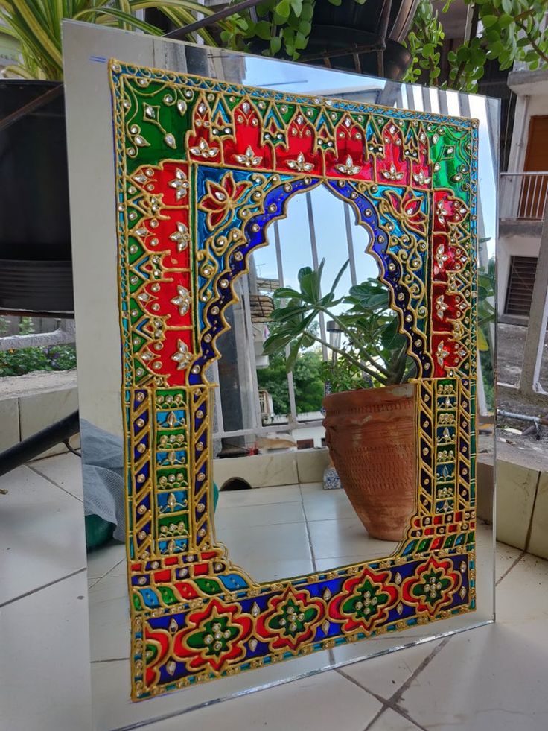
**Planning a pinch grasp on the decorative mirror: how wide is it? Answer in cm.**
27.4 cm.

**How long is the decorative mirror? Answer in cm.**
43.0 cm.

**Quick one: depth of the decorative mirror? Answer in cm.**
60.6 cm.

